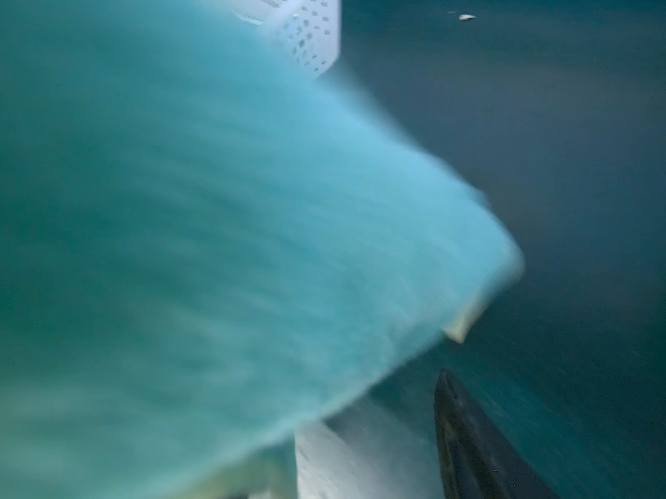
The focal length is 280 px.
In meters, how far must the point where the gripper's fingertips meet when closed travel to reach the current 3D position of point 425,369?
0.132

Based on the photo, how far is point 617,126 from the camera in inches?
8.35

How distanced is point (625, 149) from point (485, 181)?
3.91 inches

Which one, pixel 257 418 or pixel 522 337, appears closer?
pixel 257 418

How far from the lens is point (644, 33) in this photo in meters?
0.226

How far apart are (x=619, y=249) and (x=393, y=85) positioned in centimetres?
23.5

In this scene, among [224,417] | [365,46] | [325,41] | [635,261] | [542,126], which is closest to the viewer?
[224,417]

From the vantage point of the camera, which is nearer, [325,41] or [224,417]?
[224,417]

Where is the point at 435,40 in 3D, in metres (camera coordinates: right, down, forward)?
(0.113, -0.215, 0.292)

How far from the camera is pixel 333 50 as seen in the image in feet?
0.986

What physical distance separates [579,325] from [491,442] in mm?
173

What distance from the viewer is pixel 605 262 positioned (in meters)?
0.191

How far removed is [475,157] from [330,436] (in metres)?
0.240

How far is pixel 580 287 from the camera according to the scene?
0.627 feet

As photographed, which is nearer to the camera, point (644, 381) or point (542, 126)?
point (644, 381)

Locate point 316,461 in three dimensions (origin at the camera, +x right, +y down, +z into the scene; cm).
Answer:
(-1.2, 14.1, 21.0)

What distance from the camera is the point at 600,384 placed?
17.5cm

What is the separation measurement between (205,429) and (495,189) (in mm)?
242

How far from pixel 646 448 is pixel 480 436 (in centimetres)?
17.9

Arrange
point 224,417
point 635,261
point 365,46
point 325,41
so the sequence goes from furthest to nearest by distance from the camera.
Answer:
point 365,46 > point 325,41 > point 635,261 > point 224,417

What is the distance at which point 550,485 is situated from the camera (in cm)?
17.0

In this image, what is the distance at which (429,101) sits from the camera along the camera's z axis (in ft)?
0.888

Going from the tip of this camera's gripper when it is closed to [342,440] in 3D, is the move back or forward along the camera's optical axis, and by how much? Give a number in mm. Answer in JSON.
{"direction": "forward", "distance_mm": 111}

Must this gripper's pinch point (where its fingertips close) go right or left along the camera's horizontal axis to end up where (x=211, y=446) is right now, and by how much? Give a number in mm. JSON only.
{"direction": "left", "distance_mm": 28}

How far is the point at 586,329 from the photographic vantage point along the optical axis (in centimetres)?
18.4

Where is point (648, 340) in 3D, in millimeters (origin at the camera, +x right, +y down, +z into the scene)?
(194, 52, 173)

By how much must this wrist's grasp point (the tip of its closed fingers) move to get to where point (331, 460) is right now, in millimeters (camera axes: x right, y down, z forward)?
(-1, 95, 110)
